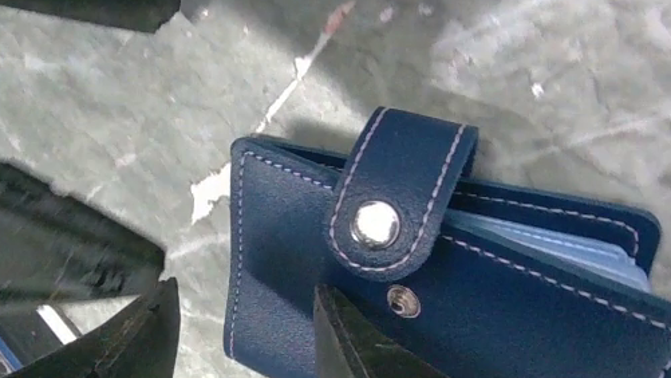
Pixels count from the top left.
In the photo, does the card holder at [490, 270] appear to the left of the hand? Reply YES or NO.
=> NO
